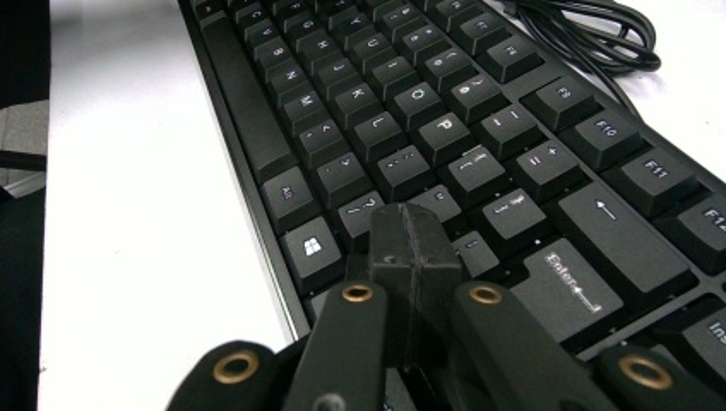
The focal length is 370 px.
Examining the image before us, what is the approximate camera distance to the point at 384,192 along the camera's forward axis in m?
0.126

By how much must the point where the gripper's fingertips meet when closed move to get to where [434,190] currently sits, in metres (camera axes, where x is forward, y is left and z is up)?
(0.006, -0.014, 0.011)

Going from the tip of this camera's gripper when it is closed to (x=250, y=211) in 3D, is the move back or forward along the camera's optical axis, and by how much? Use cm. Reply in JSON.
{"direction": "forward", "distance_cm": 2.3}

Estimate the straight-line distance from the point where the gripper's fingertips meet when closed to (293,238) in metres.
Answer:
0.032

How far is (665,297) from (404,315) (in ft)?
0.231

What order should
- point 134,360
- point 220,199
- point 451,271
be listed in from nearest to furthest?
point 451,271
point 134,360
point 220,199

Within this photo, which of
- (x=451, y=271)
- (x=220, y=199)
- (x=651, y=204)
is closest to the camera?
(x=451, y=271)

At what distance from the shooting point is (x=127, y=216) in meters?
0.161

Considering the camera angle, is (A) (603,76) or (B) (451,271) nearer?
(B) (451,271)

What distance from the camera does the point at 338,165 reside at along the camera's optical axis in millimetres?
131

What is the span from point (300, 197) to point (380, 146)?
0.034 metres

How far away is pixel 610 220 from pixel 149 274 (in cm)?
15.8

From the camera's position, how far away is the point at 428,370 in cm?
7.8

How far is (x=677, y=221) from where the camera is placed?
98 mm

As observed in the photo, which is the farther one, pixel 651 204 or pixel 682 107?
pixel 682 107

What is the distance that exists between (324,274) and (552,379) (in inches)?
2.97

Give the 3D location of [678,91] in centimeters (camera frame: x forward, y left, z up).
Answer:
(14.4, -12.3, 4.4)

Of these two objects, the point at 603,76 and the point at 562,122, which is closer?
the point at 562,122

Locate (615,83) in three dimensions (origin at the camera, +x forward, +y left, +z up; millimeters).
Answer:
(142, -97, 47)

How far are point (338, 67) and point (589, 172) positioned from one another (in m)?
0.103

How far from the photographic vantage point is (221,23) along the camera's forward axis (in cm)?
19.5

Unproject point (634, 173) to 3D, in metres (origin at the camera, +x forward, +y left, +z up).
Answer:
(0.107, -0.078, 0.009)

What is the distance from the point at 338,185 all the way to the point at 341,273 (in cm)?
3.0

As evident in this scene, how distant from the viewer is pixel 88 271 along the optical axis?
15.1 centimetres

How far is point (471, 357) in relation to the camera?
2.29 inches

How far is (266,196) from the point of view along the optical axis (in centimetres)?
13.2

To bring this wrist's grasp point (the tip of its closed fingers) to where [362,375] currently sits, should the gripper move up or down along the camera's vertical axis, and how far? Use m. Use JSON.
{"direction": "down", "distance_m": 0.016}
